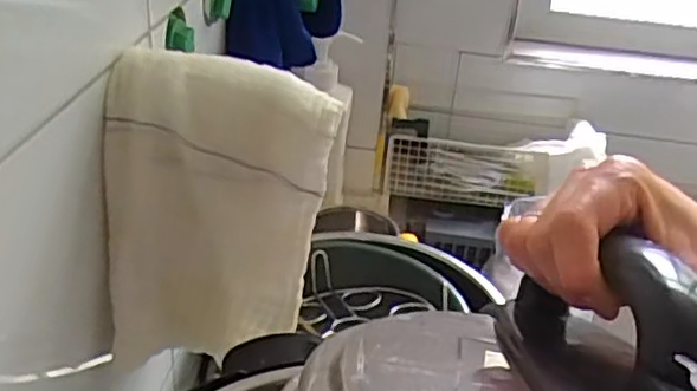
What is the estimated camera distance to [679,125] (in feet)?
3.655

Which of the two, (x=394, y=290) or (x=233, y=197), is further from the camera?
(x=394, y=290)

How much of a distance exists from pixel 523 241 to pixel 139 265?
0.249m

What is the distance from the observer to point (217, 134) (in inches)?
17.34

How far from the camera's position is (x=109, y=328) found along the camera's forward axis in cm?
47.4

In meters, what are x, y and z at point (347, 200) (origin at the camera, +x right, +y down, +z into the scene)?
(-0.002, 0.007, 1.057)

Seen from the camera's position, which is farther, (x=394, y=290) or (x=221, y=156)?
(x=394, y=290)

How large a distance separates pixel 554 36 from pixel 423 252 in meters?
0.473

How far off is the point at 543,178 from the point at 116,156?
2.294ft

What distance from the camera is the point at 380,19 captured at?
4.102 feet

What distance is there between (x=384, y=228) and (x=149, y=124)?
0.545 metres

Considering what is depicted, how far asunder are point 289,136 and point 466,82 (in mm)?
699

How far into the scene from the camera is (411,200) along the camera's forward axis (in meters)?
1.069

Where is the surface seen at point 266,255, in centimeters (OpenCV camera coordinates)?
(-5.2, 3.8, 47.6)

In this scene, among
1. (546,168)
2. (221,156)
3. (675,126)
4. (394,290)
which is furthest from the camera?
(675,126)

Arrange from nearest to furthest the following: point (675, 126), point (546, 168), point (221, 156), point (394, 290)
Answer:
point (221, 156) < point (394, 290) < point (546, 168) < point (675, 126)

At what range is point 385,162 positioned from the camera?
3.431ft

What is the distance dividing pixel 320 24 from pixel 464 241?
43.8 cm

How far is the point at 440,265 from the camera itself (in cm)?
81.0

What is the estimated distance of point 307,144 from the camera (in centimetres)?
44.7

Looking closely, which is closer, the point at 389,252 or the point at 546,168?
the point at 389,252

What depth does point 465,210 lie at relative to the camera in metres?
1.066

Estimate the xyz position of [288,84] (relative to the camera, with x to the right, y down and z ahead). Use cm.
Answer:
(-3.6, -6.6, 44.6)
